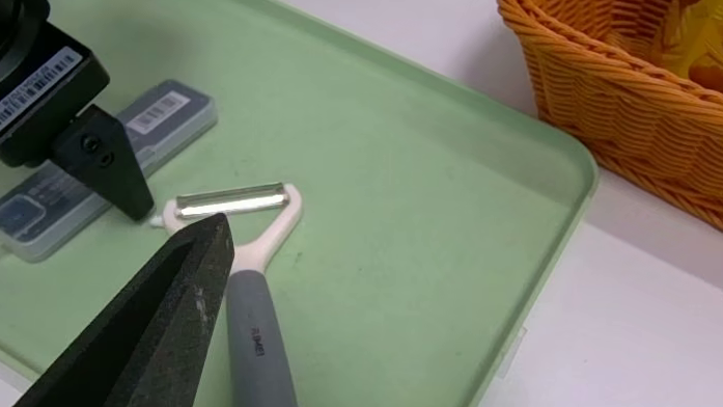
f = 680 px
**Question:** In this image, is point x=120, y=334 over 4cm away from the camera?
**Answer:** Yes

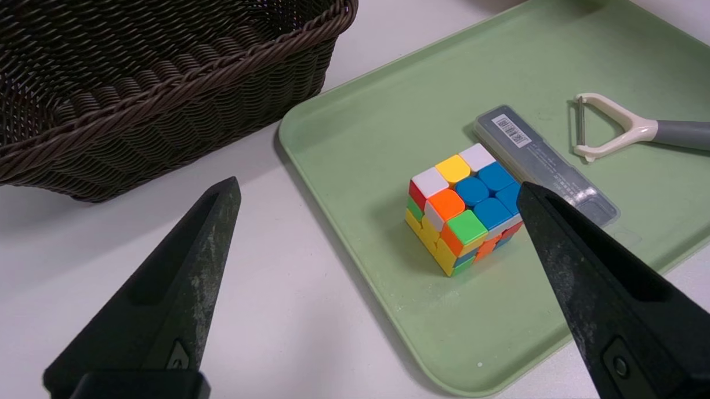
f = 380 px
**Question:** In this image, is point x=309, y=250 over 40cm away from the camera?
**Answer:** No

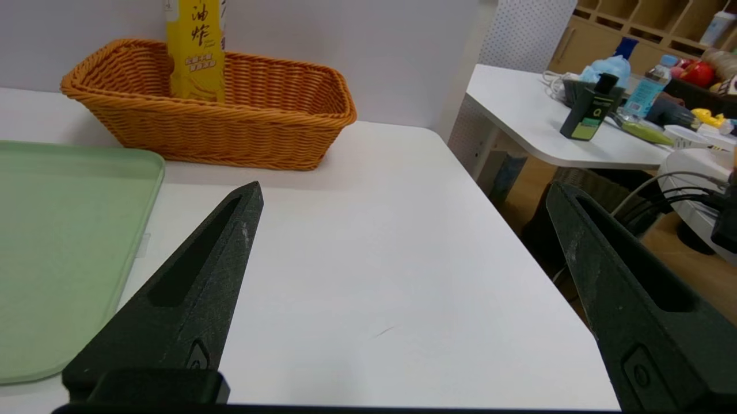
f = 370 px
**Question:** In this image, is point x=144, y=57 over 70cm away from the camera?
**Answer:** No

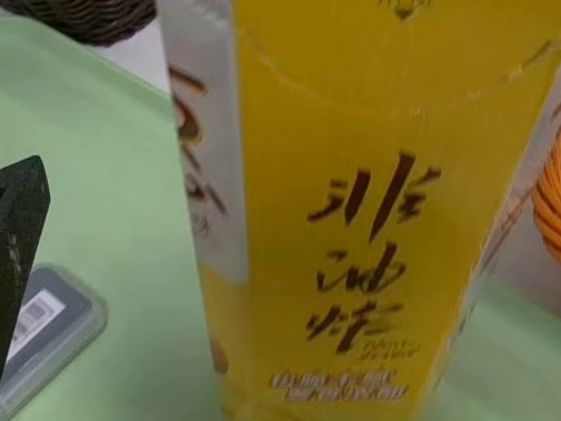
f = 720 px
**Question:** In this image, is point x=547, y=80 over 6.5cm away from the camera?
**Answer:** Yes

